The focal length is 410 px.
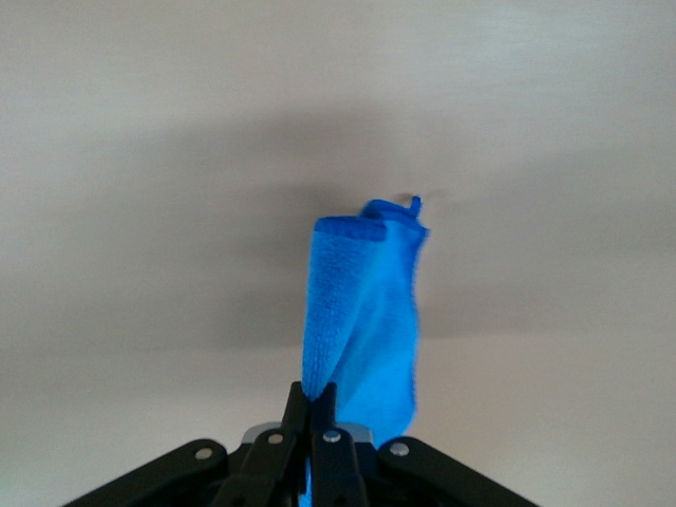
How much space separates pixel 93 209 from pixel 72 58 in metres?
0.126

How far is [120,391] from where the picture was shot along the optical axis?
452 millimetres

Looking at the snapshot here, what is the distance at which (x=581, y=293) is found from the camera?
33.6cm

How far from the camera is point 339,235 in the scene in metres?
0.201

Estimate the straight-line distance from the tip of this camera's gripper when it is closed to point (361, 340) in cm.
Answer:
5.8

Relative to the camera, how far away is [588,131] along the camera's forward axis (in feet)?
0.957

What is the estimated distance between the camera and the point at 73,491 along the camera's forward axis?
526mm

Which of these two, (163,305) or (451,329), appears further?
(163,305)

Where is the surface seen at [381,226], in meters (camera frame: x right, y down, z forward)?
(0.021, -0.015, 0.208)

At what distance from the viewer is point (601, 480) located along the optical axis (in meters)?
0.404

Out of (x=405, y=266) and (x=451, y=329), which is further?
(x=451, y=329)

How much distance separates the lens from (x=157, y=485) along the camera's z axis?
3.77 inches

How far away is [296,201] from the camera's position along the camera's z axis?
0.343 metres

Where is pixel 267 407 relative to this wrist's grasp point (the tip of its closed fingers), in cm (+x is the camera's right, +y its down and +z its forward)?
(-6.6, 10.1, 26.8)

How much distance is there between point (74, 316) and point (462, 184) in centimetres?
40.5

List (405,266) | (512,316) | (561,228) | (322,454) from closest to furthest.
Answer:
(322,454) < (405,266) < (561,228) < (512,316)

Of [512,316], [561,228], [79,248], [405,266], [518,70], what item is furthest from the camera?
[79,248]

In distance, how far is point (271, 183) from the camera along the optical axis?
340 mm

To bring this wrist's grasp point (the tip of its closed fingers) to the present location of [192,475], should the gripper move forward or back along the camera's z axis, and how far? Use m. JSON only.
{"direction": "back", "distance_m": 0.063}

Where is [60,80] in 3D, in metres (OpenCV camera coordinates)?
(-0.231, -0.144, 0.334)

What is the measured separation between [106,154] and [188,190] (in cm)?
7.8

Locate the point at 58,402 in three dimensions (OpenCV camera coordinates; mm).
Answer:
(-329, 172, 472)

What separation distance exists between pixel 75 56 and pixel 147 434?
1.301 ft

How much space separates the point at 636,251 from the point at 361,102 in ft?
0.799

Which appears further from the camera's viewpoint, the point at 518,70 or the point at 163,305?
the point at 163,305

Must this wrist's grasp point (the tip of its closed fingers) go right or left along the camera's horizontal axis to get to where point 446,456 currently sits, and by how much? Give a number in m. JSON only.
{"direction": "right", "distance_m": 0.039}

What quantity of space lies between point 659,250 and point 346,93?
0.271 metres
